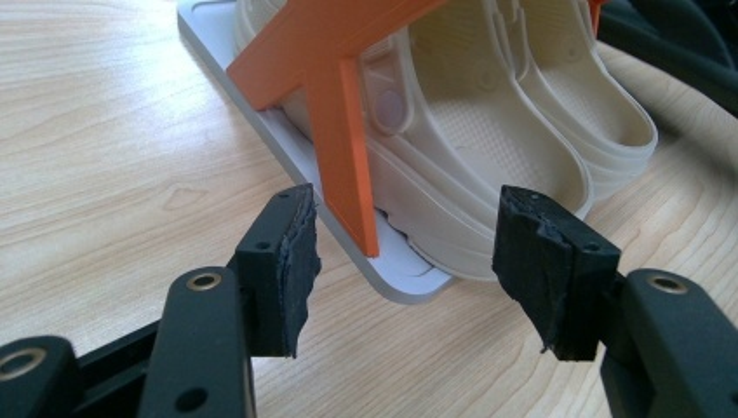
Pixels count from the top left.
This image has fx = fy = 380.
Which one's further back, pixel x=303, y=141 or pixel x=133, y=208? Answer: Pixel x=303, y=141
How far into the scene is pixel x=707, y=270, counting from the camera? Answer: 0.272 meters
Tell me which of pixel x=556, y=277 and pixel x=328, y=208 is more distant from the lens. Answer: Pixel x=328, y=208
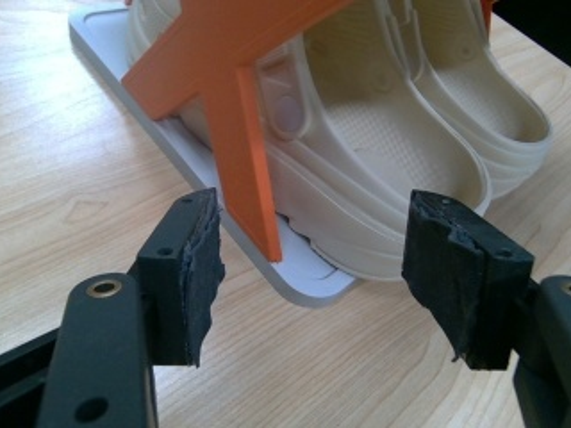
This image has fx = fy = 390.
Which one's further back, pixel x=47, y=357 or pixel x=8, y=159? Answer: Pixel x=8, y=159
How far into the scene is pixel x=165, y=90, counting from the camera? Answer: 0.192 meters
Tell me which of pixel x=206, y=40 and pixel x=84, y=293 is more distant from the lens. Answer: Pixel x=206, y=40
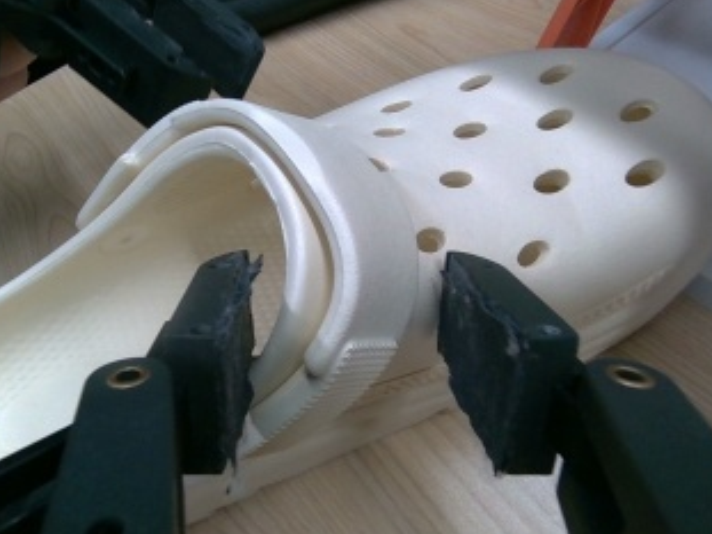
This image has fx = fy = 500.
Which one's further back, pixel x=250, y=374 or pixel x=594, y=489? Answer: Pixel x=250, y=374
How far into the scene is pixel x=3, y=335, counting from the camera? Answer: 0.147 meters
Tell me which of pixel x=239, y=356 and pixel x=612, y=260 is more distant from the lens. Answer: Pixel x=612, y=260
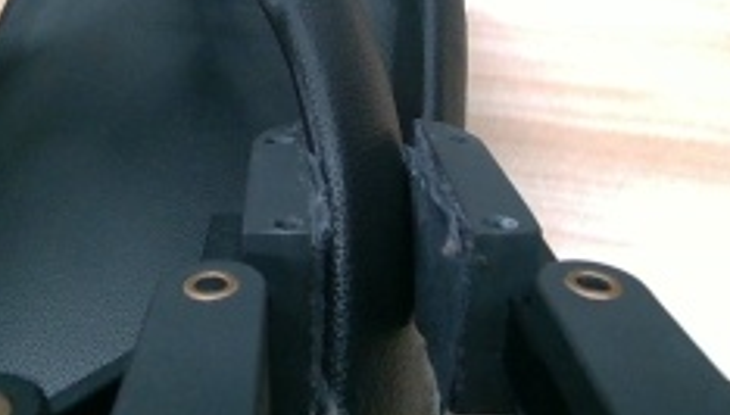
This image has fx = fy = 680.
Which one's further back, pixel x=307, y=188 or pixel x=597, y=226? Answer: Pixel x=597, y=226
How far into the scene is pixel x=662, y=170, counting from the camera? Answer: 0.192 meters
Tell me which of pixel x=170, y=319 and pixel x=662, y=141 is more distant from the lens. Answer: Pixel x=662, y=141
